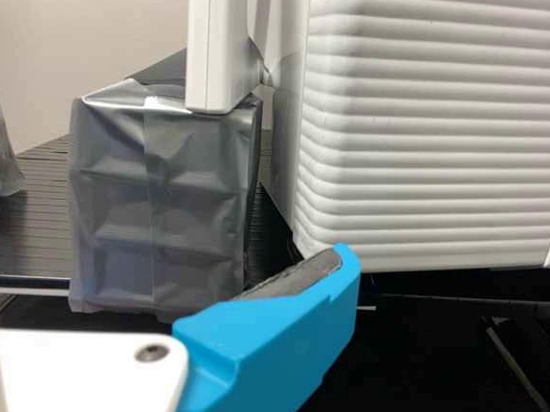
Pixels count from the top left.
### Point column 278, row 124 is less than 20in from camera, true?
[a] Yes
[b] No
a

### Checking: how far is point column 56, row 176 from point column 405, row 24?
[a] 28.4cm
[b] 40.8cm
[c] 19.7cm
b

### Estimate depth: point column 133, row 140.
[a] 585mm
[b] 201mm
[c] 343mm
b

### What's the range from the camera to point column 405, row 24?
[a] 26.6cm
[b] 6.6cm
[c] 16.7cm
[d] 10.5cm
c

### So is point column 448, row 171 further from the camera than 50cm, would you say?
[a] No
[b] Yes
a

